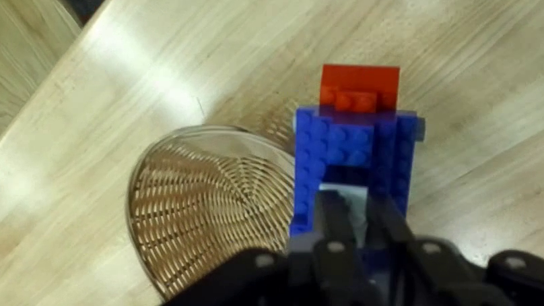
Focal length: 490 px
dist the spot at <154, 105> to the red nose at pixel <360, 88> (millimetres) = 202
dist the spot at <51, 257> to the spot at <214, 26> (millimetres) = 278
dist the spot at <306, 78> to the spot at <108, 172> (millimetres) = 183
